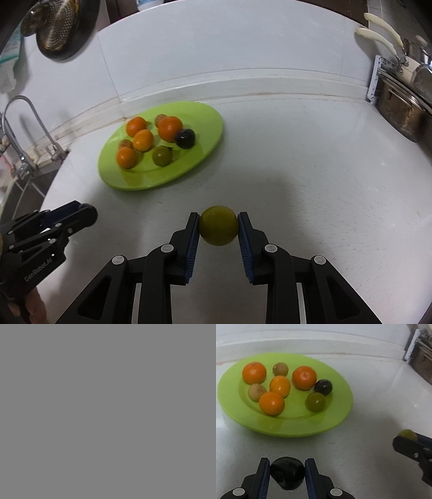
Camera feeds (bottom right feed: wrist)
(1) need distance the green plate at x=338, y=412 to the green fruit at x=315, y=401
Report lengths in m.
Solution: Roughly 0.036 metres in a straight line.
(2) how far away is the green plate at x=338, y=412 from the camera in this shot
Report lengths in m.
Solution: Estimated at 0.227 metres.
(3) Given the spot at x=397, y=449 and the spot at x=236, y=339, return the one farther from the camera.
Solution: It's the spot at x=236, y=339.
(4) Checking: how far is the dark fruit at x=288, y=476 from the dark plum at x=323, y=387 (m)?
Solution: Around 0.169 metres.
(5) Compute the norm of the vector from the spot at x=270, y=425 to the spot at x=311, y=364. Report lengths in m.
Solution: Somewhere around 0.180 metres.
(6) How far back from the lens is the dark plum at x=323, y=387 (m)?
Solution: It's roughly 0.248 metres from the lens.
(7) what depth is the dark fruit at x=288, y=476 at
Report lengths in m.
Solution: 0.103 metres from the camera.
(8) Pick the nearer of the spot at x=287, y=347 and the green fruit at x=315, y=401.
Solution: Going with the green fruit at x=315, y=401.
